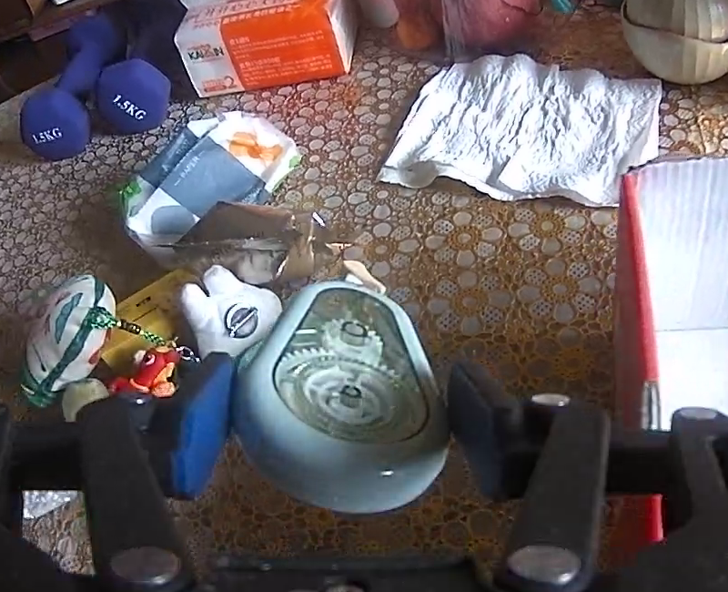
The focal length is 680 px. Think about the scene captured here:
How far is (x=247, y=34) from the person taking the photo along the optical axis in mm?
483

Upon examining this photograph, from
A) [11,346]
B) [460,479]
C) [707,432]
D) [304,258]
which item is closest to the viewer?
[707,432]

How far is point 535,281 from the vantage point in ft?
1.17

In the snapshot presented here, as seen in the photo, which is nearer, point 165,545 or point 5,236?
point 165,545

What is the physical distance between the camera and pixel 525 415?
0.332 feet

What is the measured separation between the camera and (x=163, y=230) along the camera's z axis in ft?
1.36

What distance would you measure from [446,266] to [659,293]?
0.408 ft

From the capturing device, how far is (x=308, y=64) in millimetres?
502

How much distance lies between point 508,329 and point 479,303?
0.075 feet

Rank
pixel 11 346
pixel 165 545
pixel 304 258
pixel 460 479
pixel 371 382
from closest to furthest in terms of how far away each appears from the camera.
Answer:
1. pixel 165 545
2. pixel 371 382
3. pixel 460 479
4. pixel 304 258
5. pixel 11 346

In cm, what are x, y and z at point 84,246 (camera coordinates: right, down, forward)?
(-20.4, -3.3, 46.6)

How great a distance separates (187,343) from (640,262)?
0.23 meters

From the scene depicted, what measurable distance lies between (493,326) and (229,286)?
0.14 metres

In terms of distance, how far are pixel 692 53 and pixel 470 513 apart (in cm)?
30.8

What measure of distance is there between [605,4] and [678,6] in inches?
5.63

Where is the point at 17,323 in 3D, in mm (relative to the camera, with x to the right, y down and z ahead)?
(-242, 25, 434)

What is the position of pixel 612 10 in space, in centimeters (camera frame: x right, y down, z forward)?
(20.6, -22.8, 49.3)

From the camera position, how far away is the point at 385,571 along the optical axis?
6.1cm

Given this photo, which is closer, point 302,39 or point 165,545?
point 165,545

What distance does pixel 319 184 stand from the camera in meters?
0.45

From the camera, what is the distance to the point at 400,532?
11.50 inches

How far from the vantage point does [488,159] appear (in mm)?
414

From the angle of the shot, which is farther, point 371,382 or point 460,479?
point 460,479
